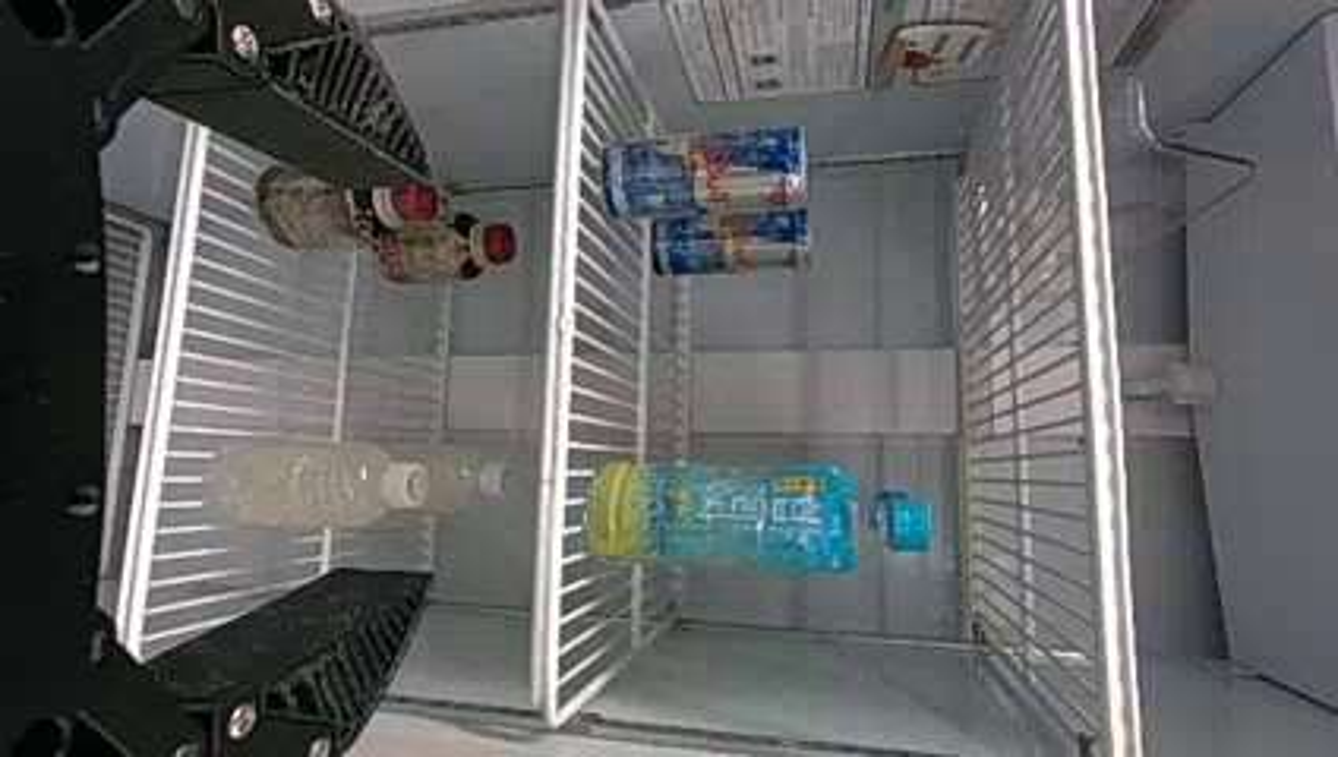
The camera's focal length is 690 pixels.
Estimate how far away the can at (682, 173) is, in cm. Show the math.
True size ≈ 12.9 cm
Edges: (603, 179), (805, 166)
Size in the image = √((805 − 603)² + (179 − 166)²) = 202 px
Depth = focal length × true size ÷ size in the image = 690 × 12.9 ÷ 202 = 44.1 cm
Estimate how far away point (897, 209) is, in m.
0.712
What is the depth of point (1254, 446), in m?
0.526
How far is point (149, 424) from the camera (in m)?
0.441
